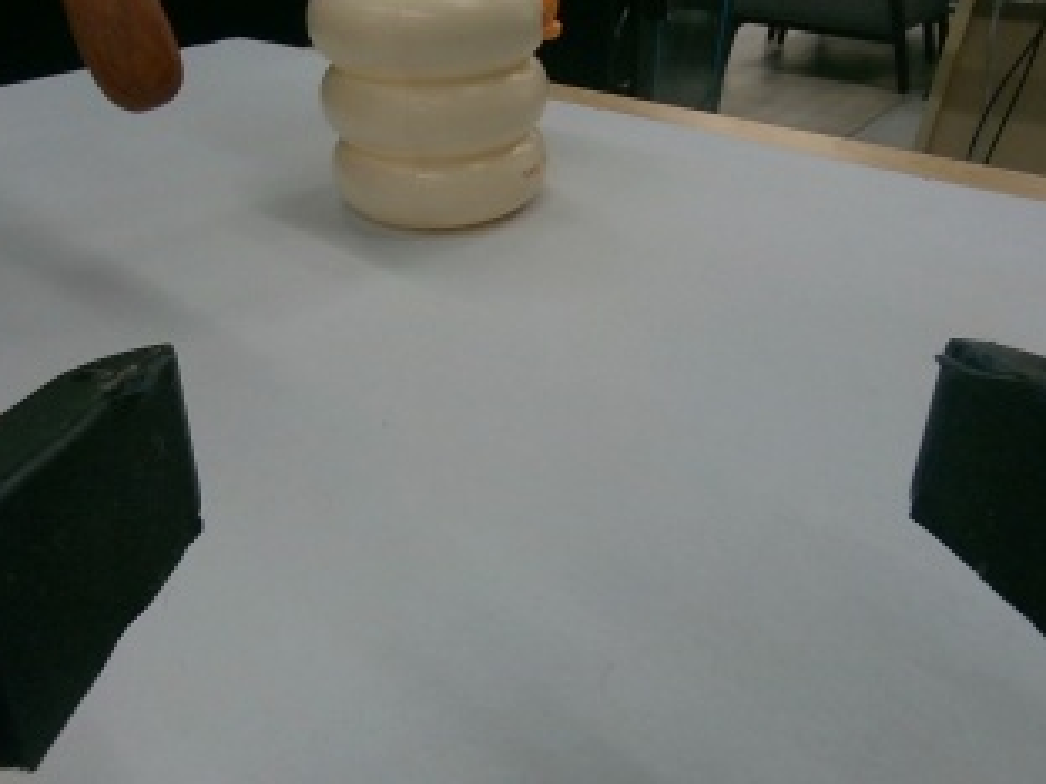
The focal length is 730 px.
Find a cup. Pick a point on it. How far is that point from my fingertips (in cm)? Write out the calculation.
Where the fingertips would meet: at (559, 424), depth ≈ 11.2 cm
Cup: at (434, 112), depth ≈ 29.7 cm
Forward = object depth - fingertip depth = 29.7 - 11.2 = 18.5 cm
Right of the fingertips ≈ -3.6 cm
Down from the fingertips ≈ -11.6 cm
Straight-line distance = √(forward² + right² + down²) = √(18.5² + (-3.6)² + (-11.6)²) = 22.1 cm
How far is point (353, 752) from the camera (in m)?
0.14
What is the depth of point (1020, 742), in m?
0.14
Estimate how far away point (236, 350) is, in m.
0.26
